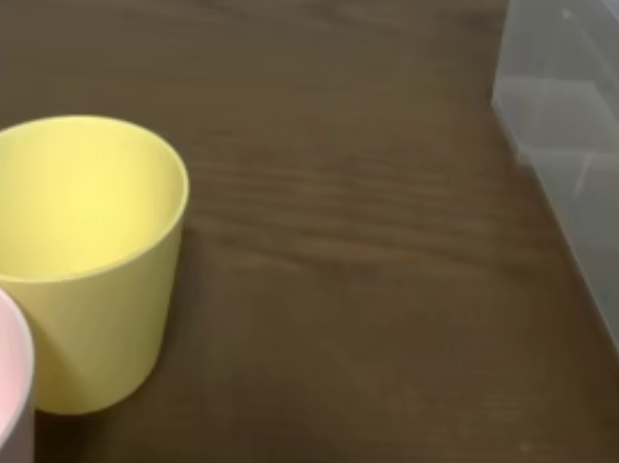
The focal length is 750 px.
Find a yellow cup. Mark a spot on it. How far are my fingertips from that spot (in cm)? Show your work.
Where the fingertips would meet: pixel (298, 391), depth ≈ 9.5 cm
Yellow cup: pixel (63, 195), depth ≈ 27.4 cm
Ahead = object depth − fingertip depth = 27.4 − 9.5 = 17.9 cm
Right of the fingertips ≈ -8.9 cm
Down from the fingertips ≈ -0.9 cm
Distance = √(ahead² + right² + down²) = √(17.9² + (-8.9)² + (-0.9)²) = 20.0 cm
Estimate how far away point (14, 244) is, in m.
0.268
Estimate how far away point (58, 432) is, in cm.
25.7
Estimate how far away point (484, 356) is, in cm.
30.3
